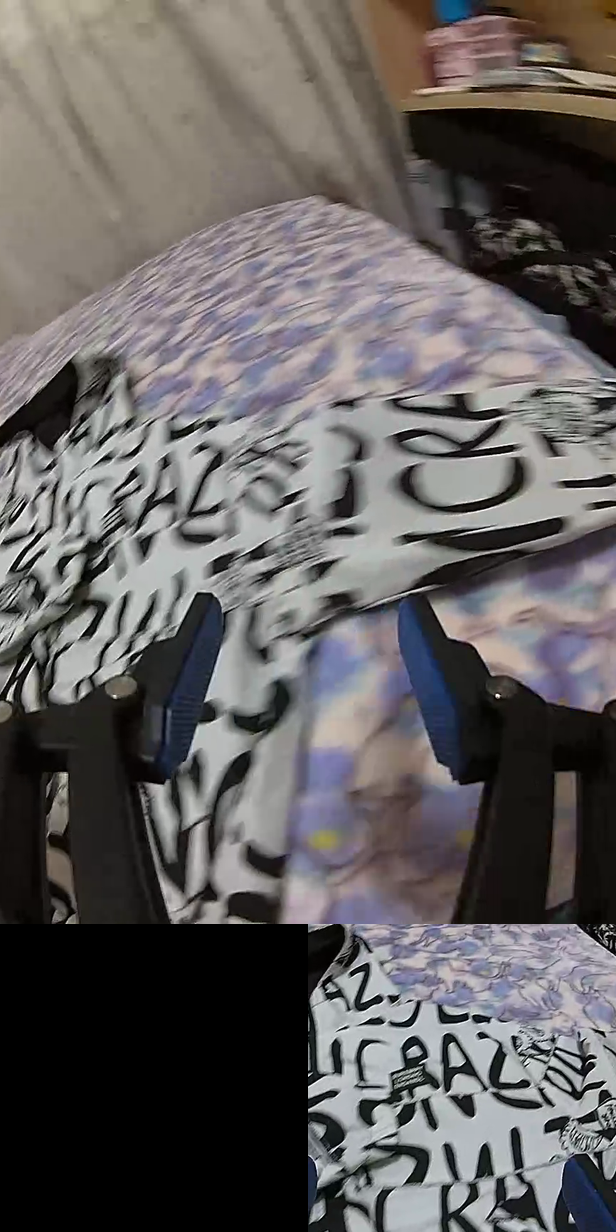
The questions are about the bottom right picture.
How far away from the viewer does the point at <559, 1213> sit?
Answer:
29.9 cm, roughly.
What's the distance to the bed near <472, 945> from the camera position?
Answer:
I'd say 67.1 cm.
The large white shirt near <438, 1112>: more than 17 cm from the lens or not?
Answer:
Yes
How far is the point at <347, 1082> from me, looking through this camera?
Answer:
About 39.0 cm from the camera.
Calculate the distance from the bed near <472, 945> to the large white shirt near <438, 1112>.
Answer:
The distance is about 41.7 cm.
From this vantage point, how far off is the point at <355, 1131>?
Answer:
Around 34.4 cm.
